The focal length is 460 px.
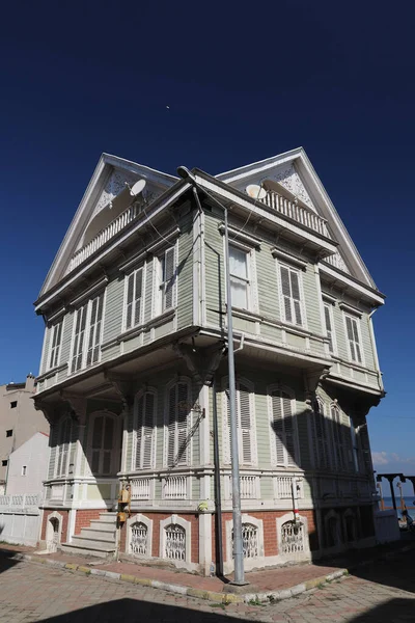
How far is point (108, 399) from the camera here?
18.6 meters

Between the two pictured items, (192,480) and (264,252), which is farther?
(264,252)

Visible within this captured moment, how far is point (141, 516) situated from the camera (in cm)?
1324

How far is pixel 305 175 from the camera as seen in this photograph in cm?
1891

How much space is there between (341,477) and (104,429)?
9277mm

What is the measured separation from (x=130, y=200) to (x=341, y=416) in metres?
12.1

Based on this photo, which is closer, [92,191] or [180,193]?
[180,193]

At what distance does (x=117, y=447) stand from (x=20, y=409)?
1030 inches

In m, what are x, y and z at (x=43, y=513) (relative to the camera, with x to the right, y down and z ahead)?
(-6.63, 8.14, 18.44)

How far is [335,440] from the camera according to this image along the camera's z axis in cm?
1727

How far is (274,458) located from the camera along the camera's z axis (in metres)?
13.6

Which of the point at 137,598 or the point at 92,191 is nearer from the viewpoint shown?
the point at 137,598

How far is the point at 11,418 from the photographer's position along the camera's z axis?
4128 cm

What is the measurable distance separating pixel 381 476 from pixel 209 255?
60.1ft

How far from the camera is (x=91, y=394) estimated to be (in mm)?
17828

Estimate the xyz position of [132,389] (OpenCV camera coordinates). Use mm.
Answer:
(-2552, 2658, 15508)

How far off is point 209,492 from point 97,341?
25.5ft

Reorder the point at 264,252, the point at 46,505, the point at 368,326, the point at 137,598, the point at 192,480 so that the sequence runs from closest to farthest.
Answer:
the point at 137,598
the point at 192,480
the point at 264,252
the point at 46,505
the point at 368,326

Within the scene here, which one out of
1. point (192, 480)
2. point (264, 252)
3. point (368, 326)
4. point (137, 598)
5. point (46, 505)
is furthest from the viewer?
point (368, 326)

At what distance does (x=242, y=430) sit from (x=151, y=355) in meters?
3.42

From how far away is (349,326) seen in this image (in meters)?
20.4

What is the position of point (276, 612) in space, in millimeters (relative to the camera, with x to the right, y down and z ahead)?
(1263, 5498, 8367)

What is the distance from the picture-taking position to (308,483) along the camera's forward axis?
14367 mm
